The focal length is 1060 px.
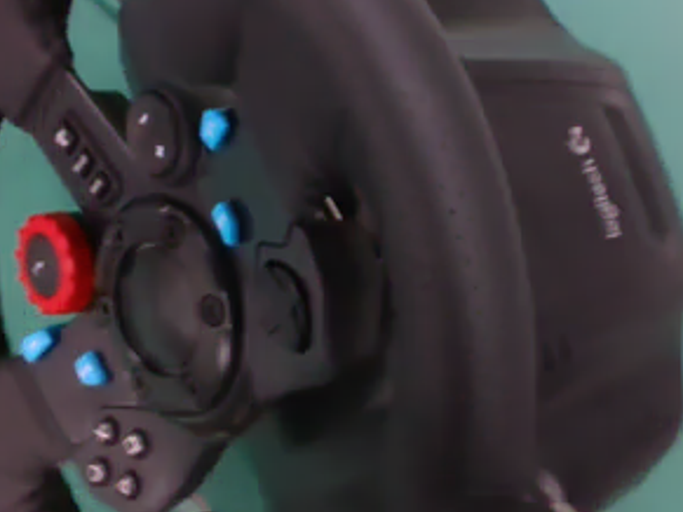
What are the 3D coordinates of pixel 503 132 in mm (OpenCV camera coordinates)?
(57, -44, 372)

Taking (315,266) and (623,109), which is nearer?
(315,266)

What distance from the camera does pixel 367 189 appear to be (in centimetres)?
24.2

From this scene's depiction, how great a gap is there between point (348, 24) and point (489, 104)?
148mm

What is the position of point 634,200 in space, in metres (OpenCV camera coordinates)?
(0.115, -0.022, 0.413)

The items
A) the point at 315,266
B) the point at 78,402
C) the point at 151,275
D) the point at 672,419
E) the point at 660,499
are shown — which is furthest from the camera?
the point at 660,499

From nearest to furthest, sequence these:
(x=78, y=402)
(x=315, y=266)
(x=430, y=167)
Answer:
(x=430, y=167), (x=315, y=266), (x=78, y=402)

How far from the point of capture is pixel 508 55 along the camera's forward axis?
395mm

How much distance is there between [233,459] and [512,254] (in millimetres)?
277

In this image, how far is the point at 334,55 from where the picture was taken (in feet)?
0.776

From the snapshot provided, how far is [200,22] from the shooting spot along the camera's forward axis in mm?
335

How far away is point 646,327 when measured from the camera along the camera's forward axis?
0.402 m

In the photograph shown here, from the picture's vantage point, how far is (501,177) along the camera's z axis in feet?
0.768

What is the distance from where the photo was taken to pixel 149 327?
1.095 ft

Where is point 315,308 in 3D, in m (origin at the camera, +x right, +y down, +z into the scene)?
(-0.007, 0.014, 0.277)

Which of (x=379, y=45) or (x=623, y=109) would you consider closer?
(x=379, y=45)

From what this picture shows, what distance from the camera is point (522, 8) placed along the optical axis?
438 mm

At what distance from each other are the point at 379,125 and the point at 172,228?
105mm

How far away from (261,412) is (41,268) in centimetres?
9.8

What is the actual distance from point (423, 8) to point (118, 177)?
132 millimetres

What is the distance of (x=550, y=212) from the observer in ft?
1.231

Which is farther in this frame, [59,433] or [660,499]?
[660,499]

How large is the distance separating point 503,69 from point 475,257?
0.569 feet
